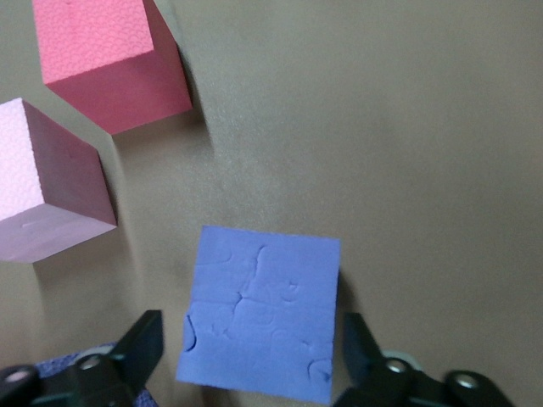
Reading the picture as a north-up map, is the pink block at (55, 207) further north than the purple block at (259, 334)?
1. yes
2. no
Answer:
1
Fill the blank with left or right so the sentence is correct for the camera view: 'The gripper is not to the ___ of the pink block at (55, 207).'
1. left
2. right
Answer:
1
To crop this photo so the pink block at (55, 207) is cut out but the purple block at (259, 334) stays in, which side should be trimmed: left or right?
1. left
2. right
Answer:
1
